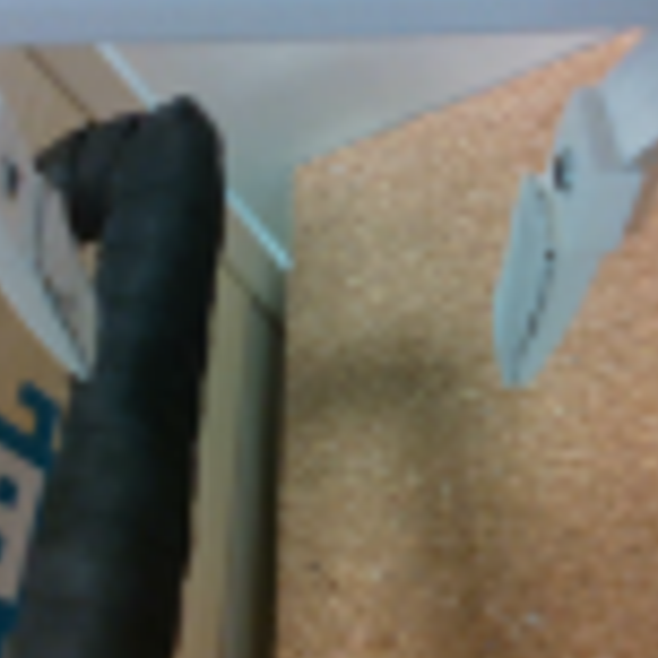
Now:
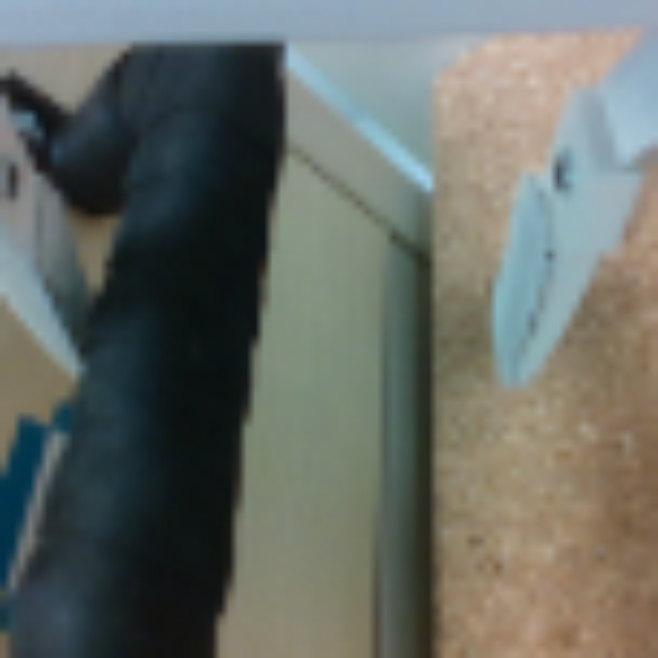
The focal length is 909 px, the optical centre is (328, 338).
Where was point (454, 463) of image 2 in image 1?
[298, 498]
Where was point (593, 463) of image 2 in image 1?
[415, 503]
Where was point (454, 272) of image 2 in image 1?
[306, 337]
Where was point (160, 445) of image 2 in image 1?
[146, 450]
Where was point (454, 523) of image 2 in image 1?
[296, 548]
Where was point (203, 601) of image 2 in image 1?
[173, 570]
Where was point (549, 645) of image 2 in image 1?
[372, 648]
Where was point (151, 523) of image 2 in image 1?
[142, 508]
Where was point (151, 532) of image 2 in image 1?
[142, 514]
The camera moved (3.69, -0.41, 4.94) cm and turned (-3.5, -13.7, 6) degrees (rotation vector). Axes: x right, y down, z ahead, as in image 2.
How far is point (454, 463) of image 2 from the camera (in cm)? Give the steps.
In image 1: (298, 498)
Lens distortion: small
Without the rotation = (298, 498) rotated by (3.5, 13.7, -6) degrees = (531, 435)
Disparity in x = 531 − 454 = 77 px
Pixels from centre = 531 − 328 = 203 px
Depth = (focal length × move right − pixels from centre × move ahead) ÷ disparity = (909 × 3.69 − 203 × 4.94) ÷ 77 = (3354.21 − 1002.82) ÷ 77 = 2351.39 ÷ 77 = 30.5 cm
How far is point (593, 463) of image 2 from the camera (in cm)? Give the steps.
In image 1: (415, 503)
Lens distortion: small
Without the rotation = (415, 503) rotated by (3.5, 13.7, -6) degrees = (657, 431)
Disparity in x = 657 − 593 = 64 px
Pixels from centre = 657 − 328 = 329 px
Depth = (focal length × move right − pixels from centre × move ahead) ÷ disparity = (909 × 3.69 − 329 × 4.94) ÷ 64 = (3354.21 − 1625.26) ÷ 64 = 1728.95 ÷ 64 = 27.0 cm
